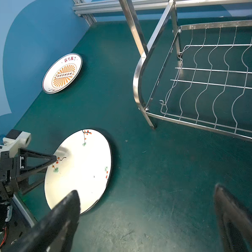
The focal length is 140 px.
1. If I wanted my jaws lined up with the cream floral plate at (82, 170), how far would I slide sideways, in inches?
It comes to 6.0 inches left.
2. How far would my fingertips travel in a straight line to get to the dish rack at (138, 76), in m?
Looks like 0.196 metres.
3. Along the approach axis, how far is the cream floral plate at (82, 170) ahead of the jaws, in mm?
About 205 millimetres.
